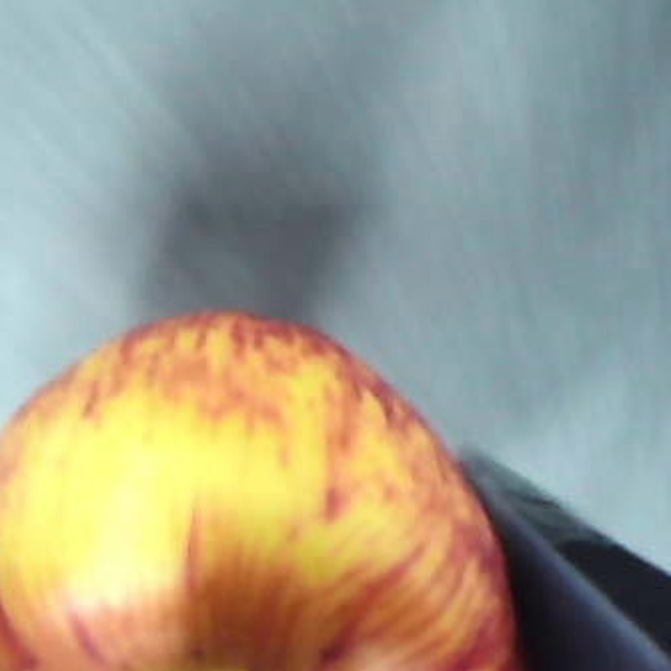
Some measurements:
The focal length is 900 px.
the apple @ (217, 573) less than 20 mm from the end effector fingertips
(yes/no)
No.
